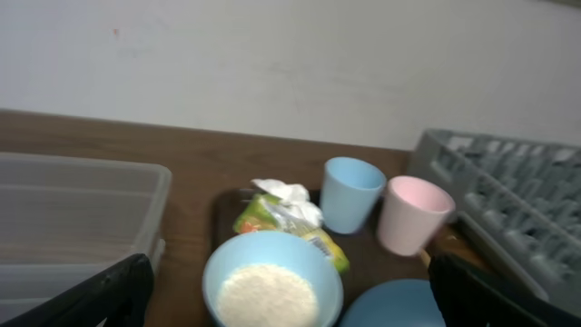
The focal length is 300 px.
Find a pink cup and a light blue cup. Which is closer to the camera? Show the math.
Pink cup: pixel (406, 226), depth ≈ 34.7 cm
Light blue cup: pixel (354, 177), depth ≈ 40.0 cm
Depths: 34.7 < 40.0
Closer: pink cup
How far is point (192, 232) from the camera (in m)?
0.35
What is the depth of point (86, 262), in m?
0.29
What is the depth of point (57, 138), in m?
0.48
